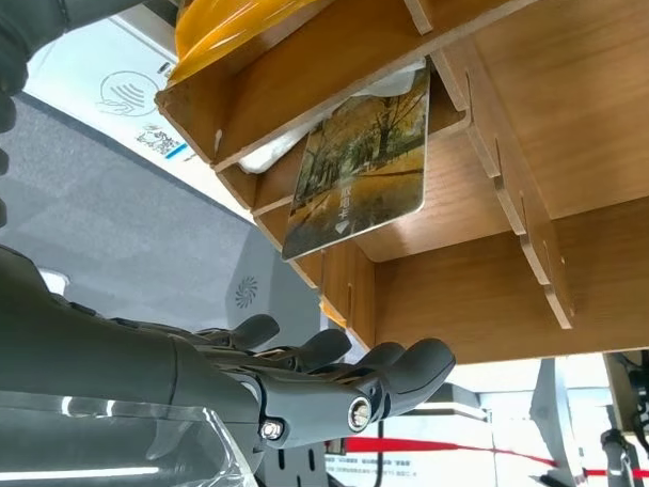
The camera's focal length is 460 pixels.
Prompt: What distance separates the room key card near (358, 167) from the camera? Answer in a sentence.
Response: I'd estimate 14.6 centimeters.

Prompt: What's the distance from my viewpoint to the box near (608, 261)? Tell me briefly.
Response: 19.4 centimeters or so.

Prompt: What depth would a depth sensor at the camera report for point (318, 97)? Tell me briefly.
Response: Depth: 15.4 centimeters.

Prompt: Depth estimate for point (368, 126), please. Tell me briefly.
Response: Looks like 15.5 centimeters.

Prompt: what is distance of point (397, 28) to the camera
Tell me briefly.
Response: Estimated at 14.1 centimeters.

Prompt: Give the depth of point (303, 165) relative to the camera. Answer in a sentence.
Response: I'd say 17.2 centimeters.

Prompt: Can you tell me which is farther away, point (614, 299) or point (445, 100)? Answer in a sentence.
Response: Point (614, 299), it's more distant.

